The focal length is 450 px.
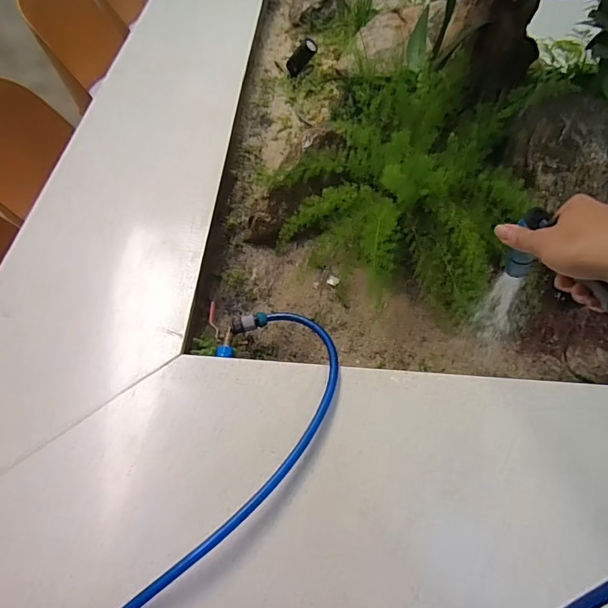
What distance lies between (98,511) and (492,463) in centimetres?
65.4

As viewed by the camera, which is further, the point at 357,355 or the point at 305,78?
the point at 305,78

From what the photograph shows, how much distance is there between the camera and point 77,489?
28.40 inches

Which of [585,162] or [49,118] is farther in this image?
[49,118]

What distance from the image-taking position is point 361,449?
78.6 centimetres

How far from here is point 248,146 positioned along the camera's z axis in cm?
130.2

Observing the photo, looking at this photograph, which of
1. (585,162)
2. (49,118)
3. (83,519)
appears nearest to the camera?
(83,519)

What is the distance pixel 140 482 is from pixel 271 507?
21.8 cm

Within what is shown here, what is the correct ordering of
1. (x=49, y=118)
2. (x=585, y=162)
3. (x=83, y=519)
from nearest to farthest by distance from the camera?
(x=83, y=519)
(x=585, y=162)
(x=49, y=118)

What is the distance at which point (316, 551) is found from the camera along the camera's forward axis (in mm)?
706

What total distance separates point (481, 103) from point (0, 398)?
109.5 centimetres

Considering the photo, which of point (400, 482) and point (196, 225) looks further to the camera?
point (196, 225)

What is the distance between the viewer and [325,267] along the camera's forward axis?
1.108m

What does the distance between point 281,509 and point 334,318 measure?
44.7 cm

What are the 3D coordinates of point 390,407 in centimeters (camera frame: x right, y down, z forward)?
(15.8, 19.0, 82.7)

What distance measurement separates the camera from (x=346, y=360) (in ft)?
3.230

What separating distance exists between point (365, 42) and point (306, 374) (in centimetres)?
102.8

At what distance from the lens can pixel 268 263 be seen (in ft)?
3.652

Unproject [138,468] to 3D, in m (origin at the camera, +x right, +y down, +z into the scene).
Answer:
(-0.273, 0.271, 0.745)

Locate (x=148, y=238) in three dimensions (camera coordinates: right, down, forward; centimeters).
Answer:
(-35.0, -14.7, 101.6)

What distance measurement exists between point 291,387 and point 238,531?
0.836 ft

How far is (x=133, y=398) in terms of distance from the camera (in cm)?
81.0

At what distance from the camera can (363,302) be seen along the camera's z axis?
1062 millimetres
